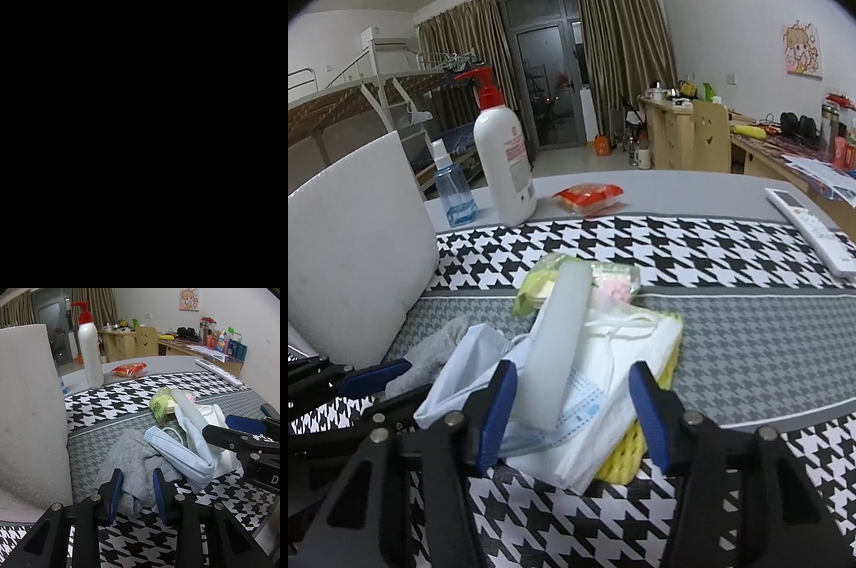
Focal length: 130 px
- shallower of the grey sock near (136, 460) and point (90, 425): grey sock near (136, 460)
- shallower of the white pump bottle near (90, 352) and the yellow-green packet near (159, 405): yellow-green packet
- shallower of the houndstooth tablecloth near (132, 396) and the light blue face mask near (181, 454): light blue face mask
